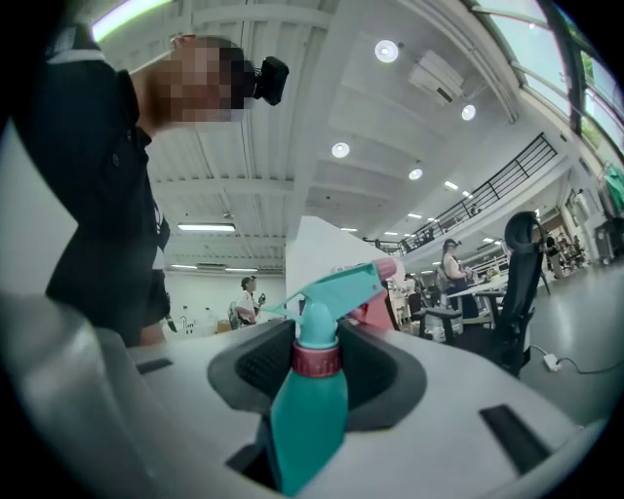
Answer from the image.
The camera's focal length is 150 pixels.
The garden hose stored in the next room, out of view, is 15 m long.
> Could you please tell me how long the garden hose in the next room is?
The garden hose is 15 m long.
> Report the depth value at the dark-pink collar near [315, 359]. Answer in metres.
The camera sees the dark-pink collar near [315, 359] at a depth of 0.09 m.
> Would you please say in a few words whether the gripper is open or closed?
Closed around an object
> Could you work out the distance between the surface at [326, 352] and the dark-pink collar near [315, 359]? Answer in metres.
The surface at [326, 352] and the dark-pink collar near [315, 359] sit about 0.01 m from each other.
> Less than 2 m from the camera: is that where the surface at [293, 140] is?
Yes.
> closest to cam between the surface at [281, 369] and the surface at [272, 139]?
Between the surface at [281, 369] and the surface at [272, 139], the lens is nearest to the surface at [281, 369].
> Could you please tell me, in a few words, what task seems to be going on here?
Gripping a spray bottle
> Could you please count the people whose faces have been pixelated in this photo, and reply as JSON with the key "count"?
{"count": 1}
